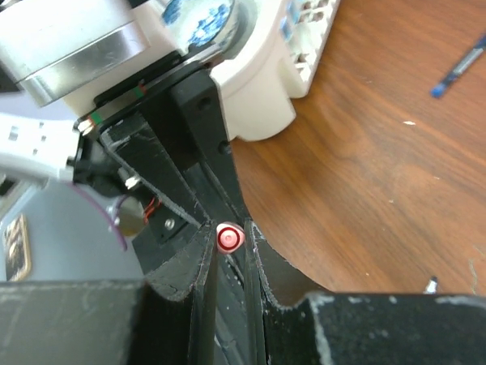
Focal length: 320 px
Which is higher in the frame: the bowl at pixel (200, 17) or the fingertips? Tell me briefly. In the frame, the bowl at pixel (200, 17) appears higher than the fingertips.
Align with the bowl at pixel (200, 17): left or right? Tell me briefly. The bowl at pixel (200, 17) lies to the gripper's left.
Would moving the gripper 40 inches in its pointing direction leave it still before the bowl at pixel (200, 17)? nope
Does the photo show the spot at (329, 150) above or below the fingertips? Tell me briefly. In the photo, the spot at (329, 150) is above the fingertips.
